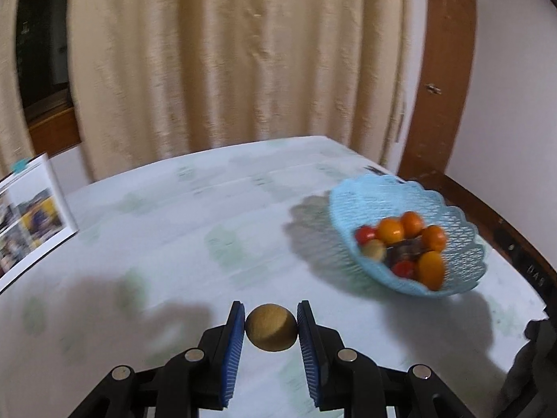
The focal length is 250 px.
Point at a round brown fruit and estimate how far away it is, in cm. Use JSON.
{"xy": [271, 327], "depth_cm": 11.1}
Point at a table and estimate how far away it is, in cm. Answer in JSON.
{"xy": [152, 261], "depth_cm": 27.2}
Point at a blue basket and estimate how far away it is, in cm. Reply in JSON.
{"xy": [462, 237], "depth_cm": 26.4}
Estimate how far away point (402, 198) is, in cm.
33.3
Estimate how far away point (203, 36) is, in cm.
40.7
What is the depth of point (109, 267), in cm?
26.0
